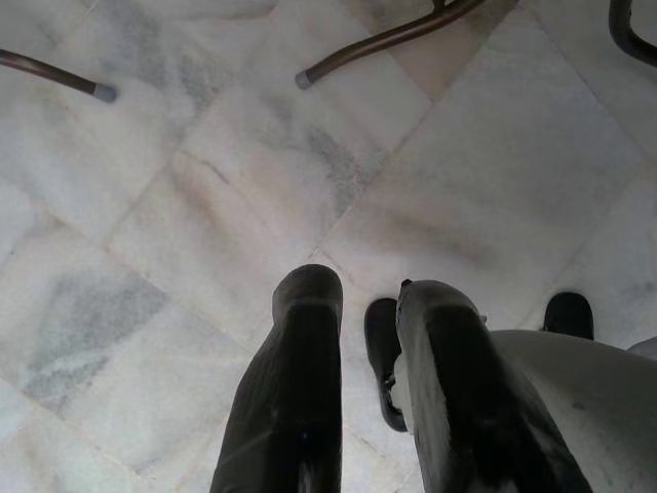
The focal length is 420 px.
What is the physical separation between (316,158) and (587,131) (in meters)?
0.435

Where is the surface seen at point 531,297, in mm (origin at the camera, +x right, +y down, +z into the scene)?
(313, 79, 663)

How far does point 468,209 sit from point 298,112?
1.032 feet

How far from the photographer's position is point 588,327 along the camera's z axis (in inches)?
24.99

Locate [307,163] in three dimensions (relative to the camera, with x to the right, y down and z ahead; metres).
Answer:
(-0.039, -0.133, 0.680)

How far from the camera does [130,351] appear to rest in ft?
2.191

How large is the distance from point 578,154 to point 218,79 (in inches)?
23.38

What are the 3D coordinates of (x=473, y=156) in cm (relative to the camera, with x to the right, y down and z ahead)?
(22.7, -14.4, 67.6)

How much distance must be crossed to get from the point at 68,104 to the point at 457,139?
2.091ft

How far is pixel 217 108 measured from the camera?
69.1cm

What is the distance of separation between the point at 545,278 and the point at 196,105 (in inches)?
24.59

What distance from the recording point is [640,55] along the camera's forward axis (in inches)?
26.40

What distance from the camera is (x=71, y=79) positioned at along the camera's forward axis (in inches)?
25.60

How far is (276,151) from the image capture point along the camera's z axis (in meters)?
0.683

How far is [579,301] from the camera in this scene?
2.128 ft

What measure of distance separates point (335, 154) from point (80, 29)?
479 mm

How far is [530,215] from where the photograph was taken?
669 mm

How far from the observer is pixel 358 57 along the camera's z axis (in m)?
0.651
